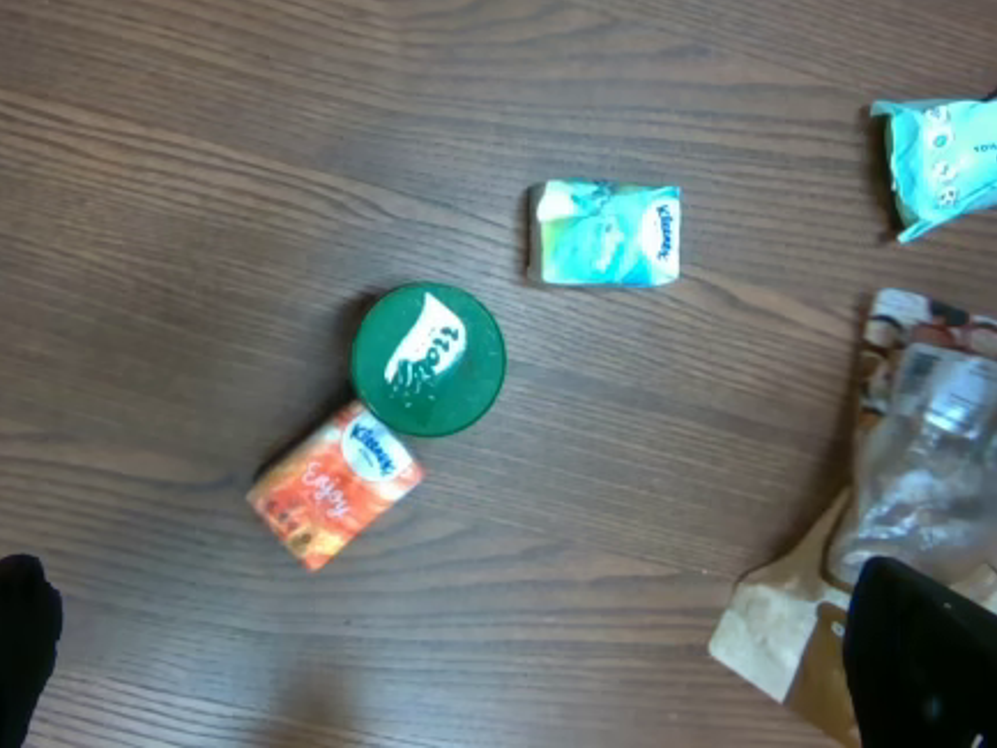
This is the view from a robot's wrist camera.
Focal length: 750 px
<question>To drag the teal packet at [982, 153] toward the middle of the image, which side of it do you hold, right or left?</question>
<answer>left</answer>
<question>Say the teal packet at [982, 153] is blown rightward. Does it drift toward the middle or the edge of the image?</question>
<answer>the edge</answer>
